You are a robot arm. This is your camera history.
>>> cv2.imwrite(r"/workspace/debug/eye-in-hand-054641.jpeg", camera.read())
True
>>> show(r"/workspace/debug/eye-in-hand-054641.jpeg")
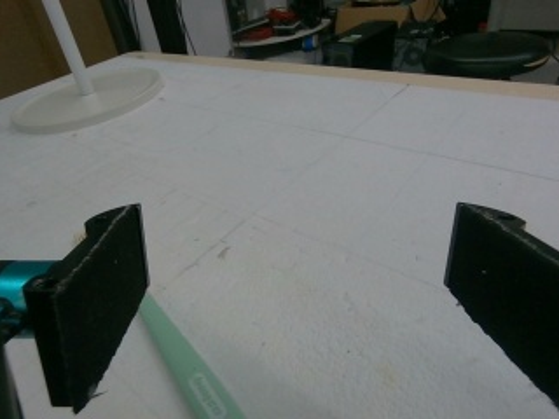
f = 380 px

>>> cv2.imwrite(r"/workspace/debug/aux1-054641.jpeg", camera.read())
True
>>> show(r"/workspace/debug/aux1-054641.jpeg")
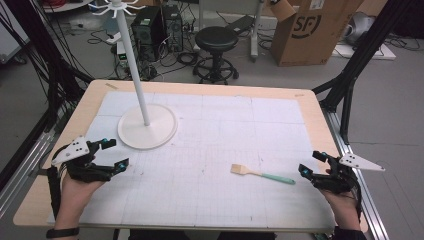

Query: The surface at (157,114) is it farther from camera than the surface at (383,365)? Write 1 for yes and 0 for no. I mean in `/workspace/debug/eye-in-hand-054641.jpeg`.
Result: 1
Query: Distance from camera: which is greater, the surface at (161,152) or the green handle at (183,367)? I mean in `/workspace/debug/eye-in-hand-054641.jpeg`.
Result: surface at (161,152)
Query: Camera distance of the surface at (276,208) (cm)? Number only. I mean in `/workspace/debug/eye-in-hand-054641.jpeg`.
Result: 26.3
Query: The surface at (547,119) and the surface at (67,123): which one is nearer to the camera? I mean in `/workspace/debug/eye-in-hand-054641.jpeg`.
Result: surface at (547,119)
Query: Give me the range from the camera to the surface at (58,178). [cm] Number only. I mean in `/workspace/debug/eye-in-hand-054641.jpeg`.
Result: 34.7
